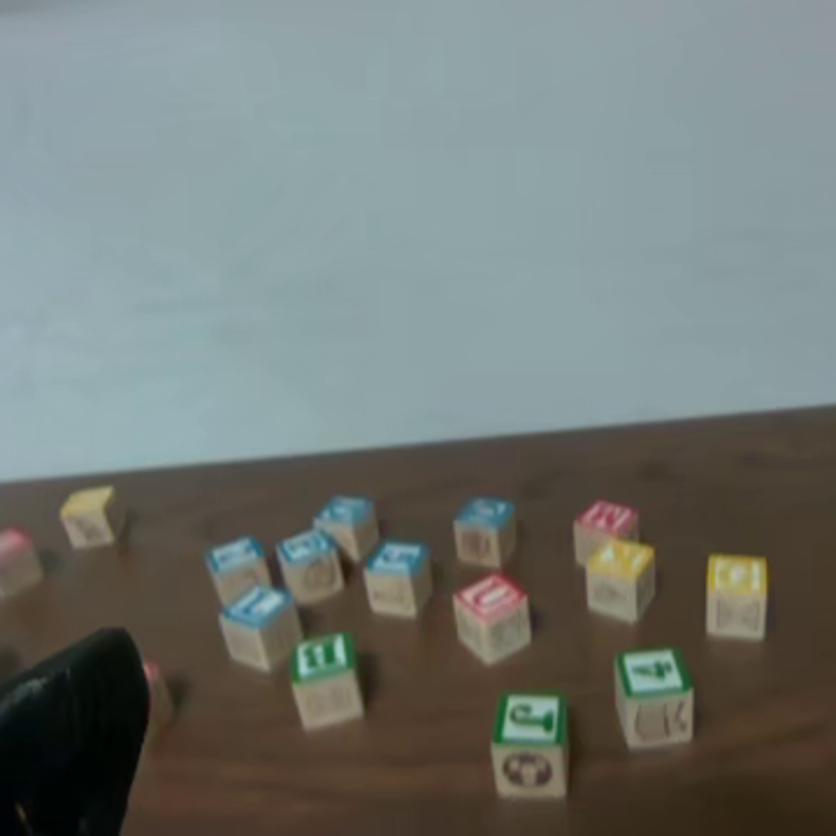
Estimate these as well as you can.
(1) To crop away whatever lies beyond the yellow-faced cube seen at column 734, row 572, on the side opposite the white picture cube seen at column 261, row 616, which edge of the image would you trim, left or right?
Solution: right
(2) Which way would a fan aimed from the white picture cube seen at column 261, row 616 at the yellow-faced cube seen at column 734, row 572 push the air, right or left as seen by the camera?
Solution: right
